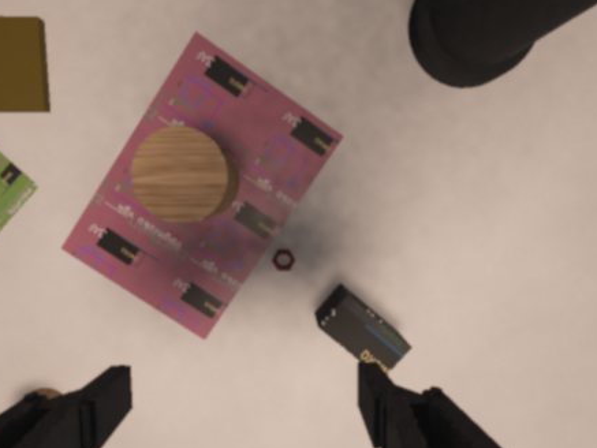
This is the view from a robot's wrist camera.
<question>Between the nut @ (283,267) and the cylinder @ (183,175), how far is it?
a: 17.9cm
b: 10.9cm</question>
<answer>b</answer>
<question>Along the camera's optical axis, how much farther is the nut @ (283,267) than the cylinder @ (183,175)?
a: 3.9cm
b: 7.0cm</question>
<answer>b</answer>
<question>Could you figure out which of the box @ (361,329) and pixel (164,216) is farther away?
a: the box @ (361,329)
b: pixel (164,216)</question>
<answer>a</answer>
<question>Say the depth of the book @ (230,241).
a: 49.0cm
b: 26.4cm</question>
<answer>b</answer>
<question>How far away from the viewer does pixel (155,108) sit?
a: 42.6cm
b: 25.5cm</question>
<answer>b</answer>
<question>What depth does the camera see pixel (272,277) at?
a: 27.9cm
b: 6.4cm
c: 13.4cm
d: 58.0cm</question>
<answer>a</answer>
<question>what depth is pixel (422,272) at
a: 28.4cm
b: 17.1cm</question>
<answer>a</answer>
<question>How much distance separates the camera from pixel (250,14)?
a: 26.4cm
b: 12.8cm</question>
<answer>a</answer>
